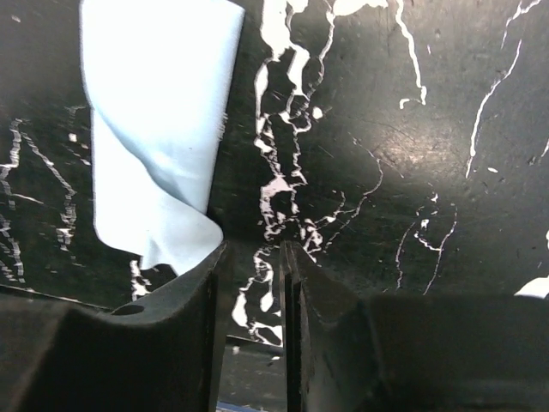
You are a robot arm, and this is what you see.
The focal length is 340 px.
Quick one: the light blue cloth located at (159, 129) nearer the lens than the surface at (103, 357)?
No
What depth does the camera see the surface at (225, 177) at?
About 16.4 cm
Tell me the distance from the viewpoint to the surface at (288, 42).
About 13.4 cm
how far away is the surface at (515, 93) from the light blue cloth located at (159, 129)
About 15.1 cm
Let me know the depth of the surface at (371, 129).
About 14.4 cm
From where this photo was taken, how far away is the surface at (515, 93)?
About 13.0 cm
